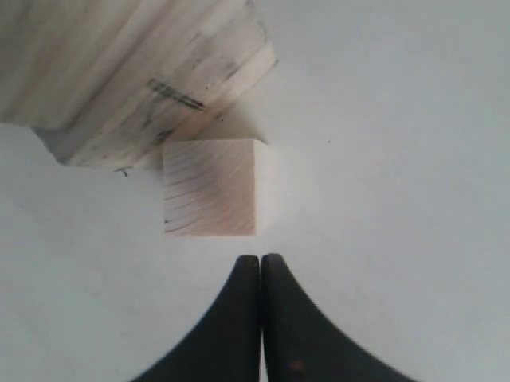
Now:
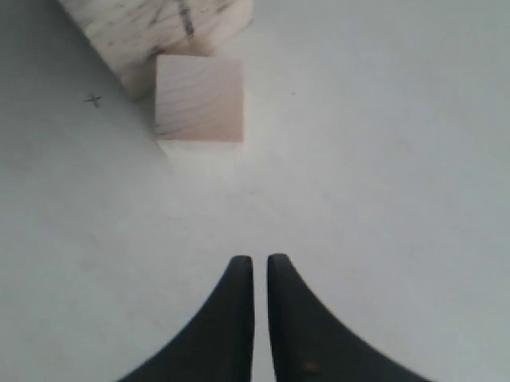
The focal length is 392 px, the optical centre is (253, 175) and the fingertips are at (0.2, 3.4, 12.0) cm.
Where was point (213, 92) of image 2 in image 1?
[221, 180]
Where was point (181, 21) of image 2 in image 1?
[182, 106]
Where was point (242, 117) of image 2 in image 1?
[252, 206]
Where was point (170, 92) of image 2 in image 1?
[176, 185]
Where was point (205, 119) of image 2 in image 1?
[213, 212]
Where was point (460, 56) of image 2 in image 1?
out of view
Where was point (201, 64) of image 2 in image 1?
[206, 150]
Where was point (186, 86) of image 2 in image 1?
[192, 176]
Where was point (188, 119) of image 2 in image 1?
[196, 213]
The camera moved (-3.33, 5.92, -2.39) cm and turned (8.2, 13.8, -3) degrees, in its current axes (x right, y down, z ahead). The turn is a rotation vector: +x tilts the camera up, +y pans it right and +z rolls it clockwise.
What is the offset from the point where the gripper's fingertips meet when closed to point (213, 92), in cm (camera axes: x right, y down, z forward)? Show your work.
Same point in image 1: (221, 180)
Lens distortion: small
Corrected for the turn = (221, 180) rotated by (-8.2, -13.8, 3) degrees = (119, 234)
Parallax in y = 234 − 92 = 142 px
Pixels from centre = 234 − 175 = 59 px
Depth = (focal length × move down − pixels from centre × move ahead) ÷ parallax = (392 × 5.92 − 59 × (-2.39)) ÷ 142 = (2320.64 − (-141.01)) ÷ 142 = 2461.65 ÷ 142 = 17.3 cm
Right of the camera = (x − centre x) × depth ÷ focal length = (213 − 253) × 17.3 ÷ 392 = -1.8 cm
Down from the camera = (y − centre y) × depth ÷ focal length = (92 − 175) × 17.3 ÷ 392 = -3.7 cm
Offset = (right, down, depth) − fingertips = (-1.8, -3.7, 17.3) − (0.2, 3.4, 12.0) = (-2.0, -7.1, 5.3) cm
Would closing now pinch that exact spot? no
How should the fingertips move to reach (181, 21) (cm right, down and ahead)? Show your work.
Same point in image 1: (182, 106)
Lens distortion: small
Corrected for the turn = (182, 106) rotated by (-8.2, -13.8, 3) degrees = (82, 154)
Parallax in y = 154 − 21 = 133 px
Pixels from centre = 154 − 175 = -21 px
Depth = (focal length × move down − pixels from centre × move ahead) ÷ parallax = (392 × 5.92 − (-21) × (-2.39)) ÷ 133 = (2320.64 − 50.19) ÷ 133 = 2270.45 ÷ 133 = 17.1 cm
Right of the camera = (x − centre x) × depth ÷ focal length = (181 − 253) × 17.1 ÷ 392 = -3.1 cm
Down from the camera = (y − centre y) × depth ÷ focal length = (21 − 175) × 17.1 ÷ 392 = -6.7 cm
Offset = (right, down, depth) − fingertips = (-3.1, -6.7, 17.1) − (0.2, 3.4, 12.0) = (-3.3, -10.1, 5.1) cm
Would closing now pinch that exact spot? no
